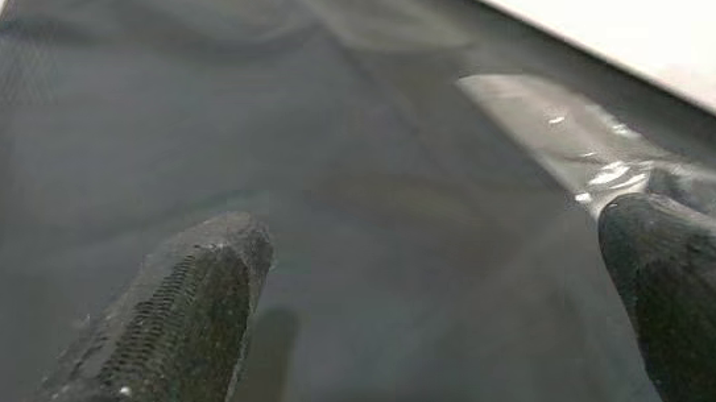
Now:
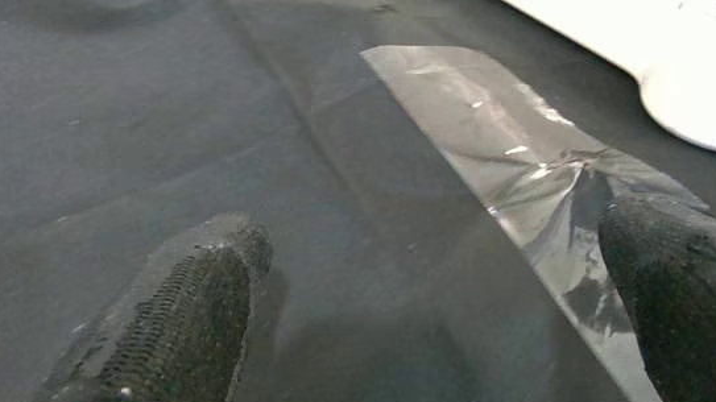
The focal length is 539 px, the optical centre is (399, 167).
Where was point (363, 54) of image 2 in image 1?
[460, 82]
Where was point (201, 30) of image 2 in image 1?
[314, 63]
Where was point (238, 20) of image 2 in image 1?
[344, 54]
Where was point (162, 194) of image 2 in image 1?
[305, 192]
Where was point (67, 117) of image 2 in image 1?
[215, 134]
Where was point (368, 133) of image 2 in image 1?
[472, 144]
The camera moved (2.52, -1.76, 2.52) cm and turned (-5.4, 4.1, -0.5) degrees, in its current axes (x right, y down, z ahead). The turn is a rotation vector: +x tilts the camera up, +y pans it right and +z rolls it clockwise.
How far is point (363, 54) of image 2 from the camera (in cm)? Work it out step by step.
Match in image 1: (460, 82)
Lens distortion: small
With the camera's turn undone = (460, 82) rotated by (5.4, -4.1, 0.5) degrees = (423, 30)
Parallax in x = 423 - 363 = 60 px
Pixels from centre = 423 - 399 = 24 px
Depth = (focal length · move right - pixels from centre · move ahead) / parallax = (539 · 2.52 - 24 · 2.52) / 60 = (1358.28 - 60.48) / 60 = 1297.8 / 60 = 21.6 cm
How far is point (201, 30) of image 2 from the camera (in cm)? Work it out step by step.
Match in image 1: (314, 63)
Lens distortion: small
With the camera's turn undone = (314, 63) rotated by (5.4, -4.1, 0.5) degrees = (273, 6)
Parallax in x = 273 - 201 = 72 px
Pixels from centre = 273 - 399 = -126 px
Depth = (focal length · move right - pixels from centre · move ahead) / parallax = (539 · 2.52 - (-126) · 2.52) / 72 = (1358.28 - (-317.52)) / 72 = 1675.8 / 72 = 23.3 cm
